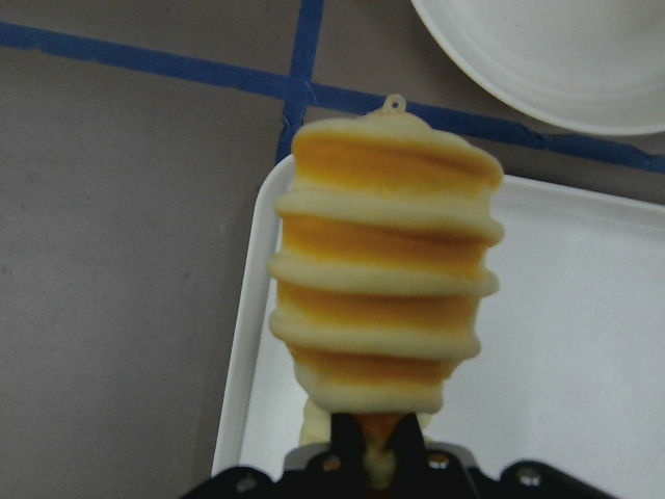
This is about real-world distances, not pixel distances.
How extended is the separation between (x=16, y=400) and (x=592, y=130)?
0.289 meters

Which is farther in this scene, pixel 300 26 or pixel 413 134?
pixel 300 26

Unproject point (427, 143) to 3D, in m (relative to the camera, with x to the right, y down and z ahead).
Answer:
(0.023, -0.027, 0.122)

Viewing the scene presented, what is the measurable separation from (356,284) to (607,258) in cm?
16.3

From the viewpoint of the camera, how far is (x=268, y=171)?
22.0cm

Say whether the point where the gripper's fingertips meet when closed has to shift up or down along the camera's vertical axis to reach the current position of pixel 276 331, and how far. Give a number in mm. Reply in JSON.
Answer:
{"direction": "up", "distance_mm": 35}

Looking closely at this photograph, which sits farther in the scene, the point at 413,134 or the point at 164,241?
the point at 164,241

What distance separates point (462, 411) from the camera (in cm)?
23.8

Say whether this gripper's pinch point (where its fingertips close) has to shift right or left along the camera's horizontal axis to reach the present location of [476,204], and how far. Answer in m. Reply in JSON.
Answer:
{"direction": "right", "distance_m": 0.026}

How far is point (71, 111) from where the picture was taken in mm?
215

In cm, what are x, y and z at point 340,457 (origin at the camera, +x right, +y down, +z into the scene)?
(0.1, 5.0, 11.6)

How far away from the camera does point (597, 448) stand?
24.2 cm

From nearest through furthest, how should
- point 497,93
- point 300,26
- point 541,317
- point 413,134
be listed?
1. point 413,134
2. point 497,93
3. point 300,26
4. point 541,317

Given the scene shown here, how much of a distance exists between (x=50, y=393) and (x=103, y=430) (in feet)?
0.102

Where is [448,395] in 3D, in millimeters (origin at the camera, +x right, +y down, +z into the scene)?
(56, 71, 236)

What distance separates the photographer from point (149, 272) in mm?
226

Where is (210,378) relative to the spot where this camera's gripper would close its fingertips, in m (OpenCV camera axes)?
(-0.072, 0.005, 0.074)

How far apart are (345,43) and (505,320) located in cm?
14.8

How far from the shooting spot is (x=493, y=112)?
219mm

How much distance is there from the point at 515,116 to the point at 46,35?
0.211 m

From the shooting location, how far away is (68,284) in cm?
22.6

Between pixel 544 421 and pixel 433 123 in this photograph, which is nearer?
pixel 433 123

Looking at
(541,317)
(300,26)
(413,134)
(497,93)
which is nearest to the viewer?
(413,134)

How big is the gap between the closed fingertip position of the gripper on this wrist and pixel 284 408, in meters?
0.083

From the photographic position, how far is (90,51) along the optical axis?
0.211 m

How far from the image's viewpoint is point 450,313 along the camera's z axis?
0.129 m

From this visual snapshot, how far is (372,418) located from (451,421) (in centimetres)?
12.3
